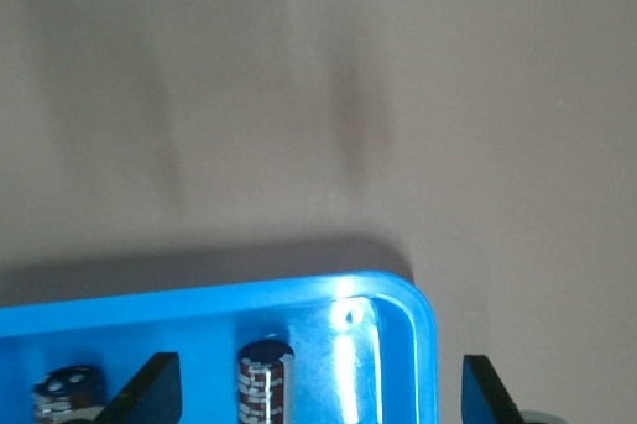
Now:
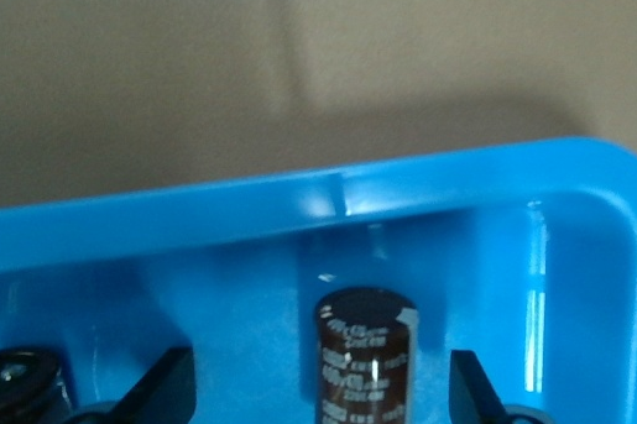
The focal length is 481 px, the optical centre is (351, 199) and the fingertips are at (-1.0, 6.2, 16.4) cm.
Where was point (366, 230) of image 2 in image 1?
[268, 312]
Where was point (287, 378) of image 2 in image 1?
[226, 391]
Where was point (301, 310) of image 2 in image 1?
[234, 352]
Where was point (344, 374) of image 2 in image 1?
[248, 388]
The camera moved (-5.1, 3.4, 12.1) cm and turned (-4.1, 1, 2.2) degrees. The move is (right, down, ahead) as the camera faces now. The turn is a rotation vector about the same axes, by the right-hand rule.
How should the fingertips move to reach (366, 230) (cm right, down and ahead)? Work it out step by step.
Match in image 1: (268, 312)
Lens distortion: small
Corrected for the turn = (268, 312) rotated by (4.1, -1, -2.2) degrees = (264, 280)
Disparity in x = 264 − 366 = -102 px
Pixels from centre = 264 − 351 = -87 px
Depth = (focal length × move right − pixels from centre × move ahead) / disparity = (481 × (-5.1) − (-87) × 12.1) / (-102) = (-2453.1 − (-1052.7)) / (-102) = -1400.4 / (-102) = 13.7 cm
Right of the camera = (x − centre x) × depth / focal length = (366 − 351) × 13.7 / 481 = 0.4 cm
Down from the camera = (y − centre y) × depth / focal length = (230 − 199) × 13.7 / 481 = 0.9 cm
Offset = (right, down, depth) − fingertips = (0.4, 0.9, 13.7) − (-1.0, 6.2, 16.4) = (1.4, -5.3, -2.7) cm
Is that point where the fingertips would close? no
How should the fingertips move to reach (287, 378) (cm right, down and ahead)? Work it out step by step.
Match in image 1: (226, 391)
Lens distortion: small
Corrected for the turn = (226, 391) rotated by (4.1, -1, -2.2) degrees = (227, 358)
Disparity in x = 227 − 287 = -60 px
Pixels from centre = 227 − 351 = -124 px
Depth = (focal length × move right − pixels from centre × move ahead) / disparity = (481 × (-5.1) − (-124) × 12.1) / (-60) = (-2453.1 − (-1500.4)) / (-60) = -952.7 / (-60) = 15.9 cm
Right of the camera = (x − centre x) × depth / focal length = (287 − 351) × 15.9 / 481 = -2.1 cm
Down from the camera = (y − centre y) × depth / focal length = (378 − 199) × 15.9 / 481 = 5.9 cm
Offset = (right, down, depth) − fingertips = (-2.1, 5.9, 15.9) − (-1.0, 6.2, 16.4) = (-1.1, -0.3, -0.5) cm
Is that point where the fingertips would close? yes
